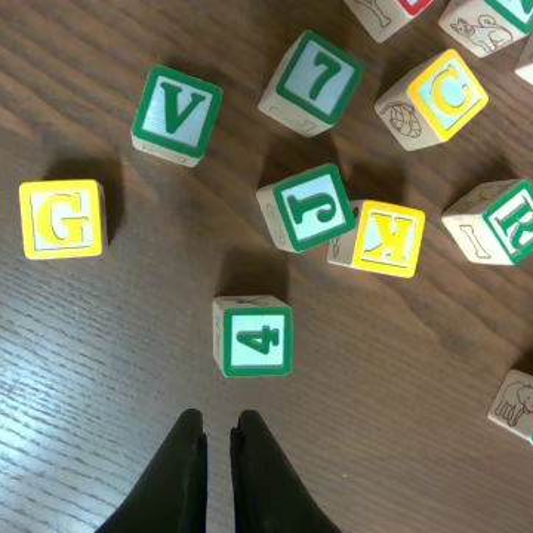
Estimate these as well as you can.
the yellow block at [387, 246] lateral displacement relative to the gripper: Right by 76mm
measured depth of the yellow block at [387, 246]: 210mm
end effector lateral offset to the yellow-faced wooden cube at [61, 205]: Left by 59mm
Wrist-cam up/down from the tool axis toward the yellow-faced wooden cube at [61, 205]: Up
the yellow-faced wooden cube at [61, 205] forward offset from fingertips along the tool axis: 109mm
